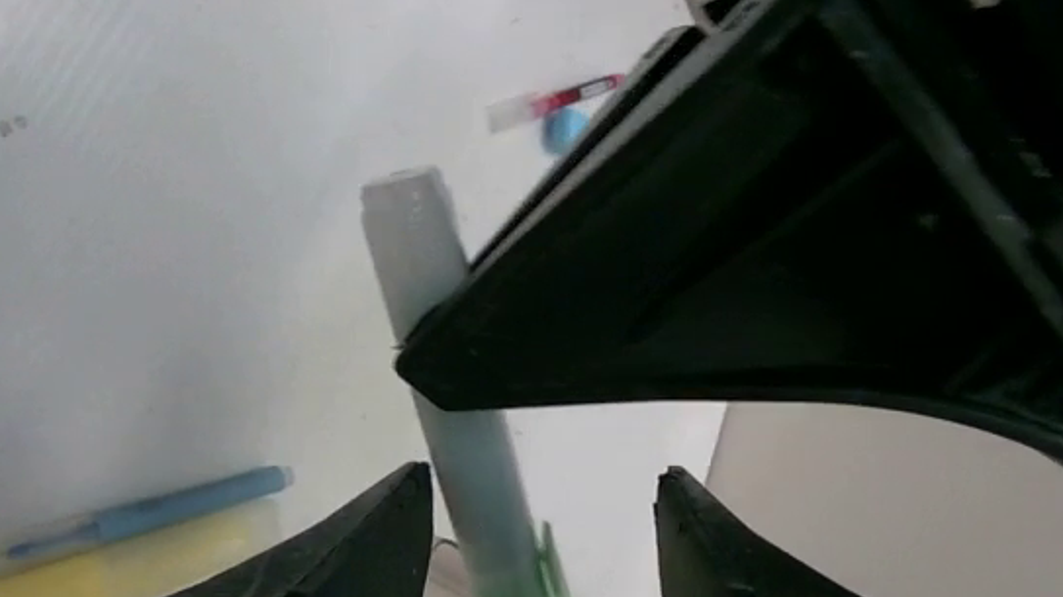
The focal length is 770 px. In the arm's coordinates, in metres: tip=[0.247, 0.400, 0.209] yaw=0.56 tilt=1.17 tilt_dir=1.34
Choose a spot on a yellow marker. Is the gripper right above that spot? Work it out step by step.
Yellow marker: at (81, 592)
Where the gripper would land: (46, 387)
Error right in the picture ~ -0.003 m
Error up in the picture ~ -0.068 m
Picture right, in the arm's axes = (cos(yaw), sin(yaw)) = (cos(0.56), sin(0.56)) = (0.847, 0.531)
Picture up, in the arm's axes = (-sin(yaw), cos(yaw)) = (-0.531, 0.847)
Move = error right * picture right + error up * picture up = -0.003 * (0.847, 0.531) + (-0.068) * (-0.531, 0.847) = (0.034, -0.059) m
New position = tip + move = (0.247, 0.400) + (0.034, -0.059) = (0.281, 0.341) m
Distance to move = sqrt(0.034**2 + (-0.059)**2) = 0.068 m
Lined up (within 0.02 m)? 0.068 >= 0.02, so no
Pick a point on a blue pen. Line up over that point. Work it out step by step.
Blue pen: at (143, 515)
Where the gripper would land: (46, 387)
Error right in the picture ~ 0.023 m
Error up in the picture ~ -0.050 m
Picture right, in the arm's axes = (cos(yaw), sin(yaw)) = (cos(0.56), sin(0.56)) = (0.847, 0.531)
Picture up, in the arm's axes = (-sin(yaw), cos(yaw)) = (-0.531, 0.847)
Move = error right * picture right + error up * picture up = 0.023 * (0.847, 0.531) + (-0.050) * (-0.531, 0.847) = (0.046, -0.030) m
New position = tip + move = (0.247, 0.400) + (0.046, -0.030) = (0.293, 0.370) m
Distance to move = sqrt(0.046**2 + (-0.030)**2) = 0.055 m
Lined up already (within 0.02 m)? 0.055 >= 0.02, so no
